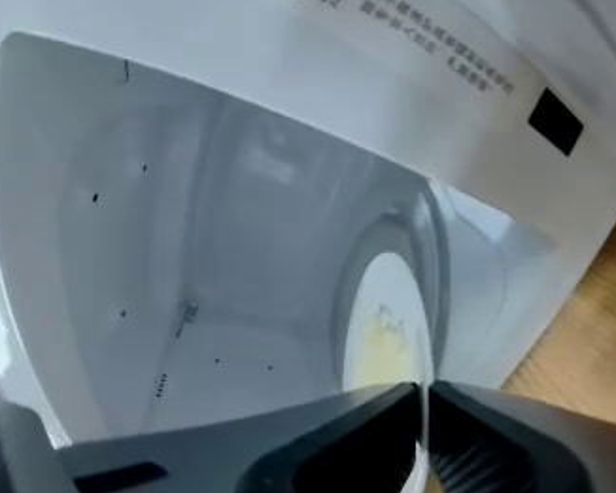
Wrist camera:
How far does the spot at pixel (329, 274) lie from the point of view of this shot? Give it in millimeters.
337 mm
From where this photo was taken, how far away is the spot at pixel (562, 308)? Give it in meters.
0.11 m
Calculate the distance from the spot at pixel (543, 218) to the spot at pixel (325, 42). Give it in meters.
0.09 m
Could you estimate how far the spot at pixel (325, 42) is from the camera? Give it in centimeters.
5 cm
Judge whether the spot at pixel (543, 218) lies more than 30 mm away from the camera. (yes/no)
yes
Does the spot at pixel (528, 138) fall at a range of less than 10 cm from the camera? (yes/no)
yes
